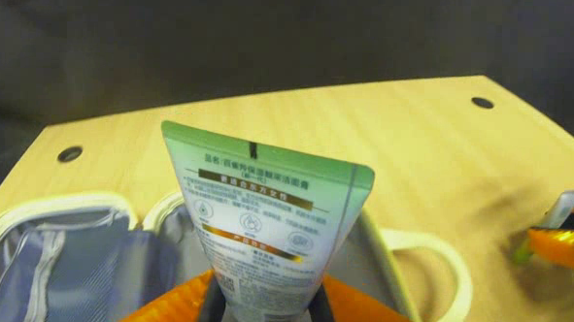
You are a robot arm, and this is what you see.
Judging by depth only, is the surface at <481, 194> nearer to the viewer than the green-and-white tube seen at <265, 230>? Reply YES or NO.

NO.

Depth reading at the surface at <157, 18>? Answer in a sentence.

The range from the camera to the surface at <157, 18> is 42.4 centimetres.

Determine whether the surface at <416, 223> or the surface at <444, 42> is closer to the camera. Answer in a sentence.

Of the surface at <416, 223> and the surface at <444, 42>, the lower depth value goes to the surface at <416, 223>.

